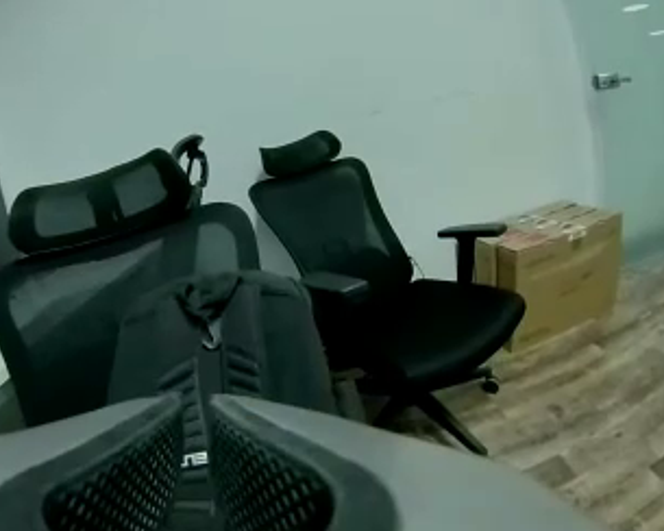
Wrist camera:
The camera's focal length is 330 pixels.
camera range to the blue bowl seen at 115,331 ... no blue bowl in view
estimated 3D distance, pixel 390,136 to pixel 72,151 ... 1556 millimetres
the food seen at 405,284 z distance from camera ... not visible
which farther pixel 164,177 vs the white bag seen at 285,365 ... not found
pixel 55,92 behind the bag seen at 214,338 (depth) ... 595 millimetres
